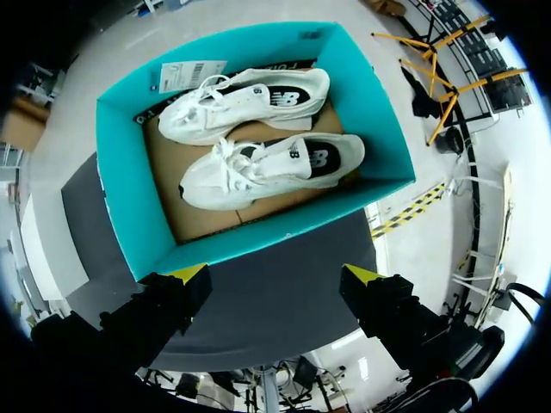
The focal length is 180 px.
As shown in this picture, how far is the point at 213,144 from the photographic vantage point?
30.4 centimetres

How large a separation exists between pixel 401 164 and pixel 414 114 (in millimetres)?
1665

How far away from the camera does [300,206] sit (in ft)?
1.08

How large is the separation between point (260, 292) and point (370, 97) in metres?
0.41

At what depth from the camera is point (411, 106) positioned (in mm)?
1183

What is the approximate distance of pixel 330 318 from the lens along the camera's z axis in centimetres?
37.3

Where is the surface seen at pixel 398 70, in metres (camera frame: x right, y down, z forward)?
(1.205, -1.321, 1.138)

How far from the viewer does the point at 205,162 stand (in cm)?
26.1

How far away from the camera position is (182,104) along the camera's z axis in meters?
0.21

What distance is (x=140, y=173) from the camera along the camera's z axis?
0.25 meters

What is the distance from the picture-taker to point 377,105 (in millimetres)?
212

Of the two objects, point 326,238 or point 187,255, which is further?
point 326,238

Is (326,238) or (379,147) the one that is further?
(326,238)

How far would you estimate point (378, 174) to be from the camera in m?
0.28

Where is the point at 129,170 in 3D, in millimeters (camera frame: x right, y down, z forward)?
(-236, -52, 219)

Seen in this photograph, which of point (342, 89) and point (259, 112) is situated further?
point (342, 89)

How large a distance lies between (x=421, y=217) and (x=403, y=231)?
0.28 metres

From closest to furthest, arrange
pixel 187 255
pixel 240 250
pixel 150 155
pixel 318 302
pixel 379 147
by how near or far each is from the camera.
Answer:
pixel 240 250 → pixel 187 255 → pixel 379 147 → pixel 150 155 → pixel 318 302

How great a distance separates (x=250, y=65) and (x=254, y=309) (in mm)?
490

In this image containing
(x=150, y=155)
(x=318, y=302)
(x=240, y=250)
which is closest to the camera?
(x=240, y=250)

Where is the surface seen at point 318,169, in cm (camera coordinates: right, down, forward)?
(6.8, -5.4, 29.0)

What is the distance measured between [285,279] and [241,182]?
22.5 centimetres

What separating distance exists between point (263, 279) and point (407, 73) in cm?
216.6
